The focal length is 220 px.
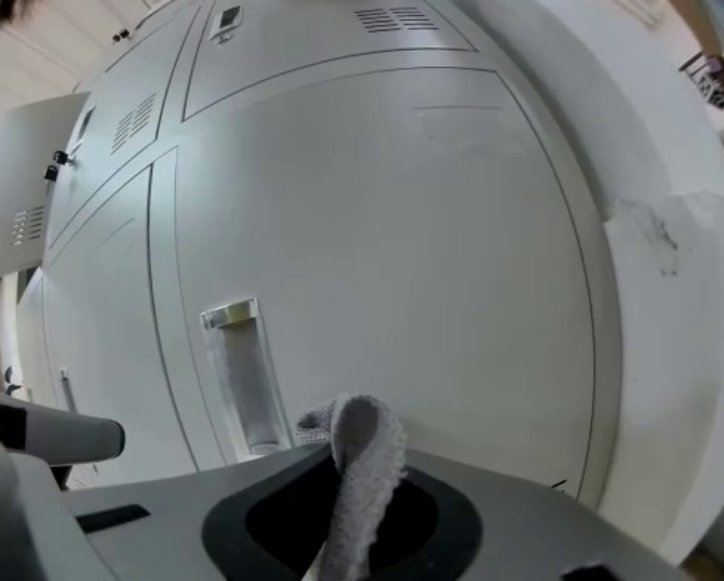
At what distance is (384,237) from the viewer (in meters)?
0.118

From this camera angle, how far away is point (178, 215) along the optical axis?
13.1 cm

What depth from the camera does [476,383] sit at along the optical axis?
10.4cm

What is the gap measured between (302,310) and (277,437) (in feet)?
0.249

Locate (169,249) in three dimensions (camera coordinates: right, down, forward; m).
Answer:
(-0.132, -0.033, 0.128)

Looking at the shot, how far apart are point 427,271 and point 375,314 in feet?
0.114

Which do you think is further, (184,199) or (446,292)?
(184,199)

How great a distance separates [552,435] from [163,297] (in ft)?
0.887

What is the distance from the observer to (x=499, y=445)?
0.098 m

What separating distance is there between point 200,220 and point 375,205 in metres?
0.112

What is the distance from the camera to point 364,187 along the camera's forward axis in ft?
0.402

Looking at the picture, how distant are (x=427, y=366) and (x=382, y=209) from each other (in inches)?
3.38

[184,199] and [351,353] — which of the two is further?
[184,199]

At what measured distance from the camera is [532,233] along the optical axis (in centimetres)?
11.3

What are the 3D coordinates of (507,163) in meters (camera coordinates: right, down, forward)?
(0.088, -0.080, 0.120)

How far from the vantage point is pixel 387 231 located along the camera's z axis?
11.8 cm

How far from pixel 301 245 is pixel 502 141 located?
0.142 meters

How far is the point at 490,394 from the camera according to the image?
103 mm

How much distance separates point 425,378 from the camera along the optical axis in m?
0.107

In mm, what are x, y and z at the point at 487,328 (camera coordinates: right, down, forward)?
(66, 18, 108)
